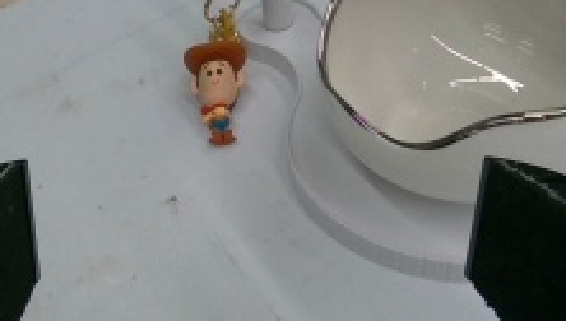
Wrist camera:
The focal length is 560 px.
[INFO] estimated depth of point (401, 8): 0.296 metres
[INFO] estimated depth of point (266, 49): 0.373 metres
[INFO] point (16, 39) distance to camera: 0.442 metres
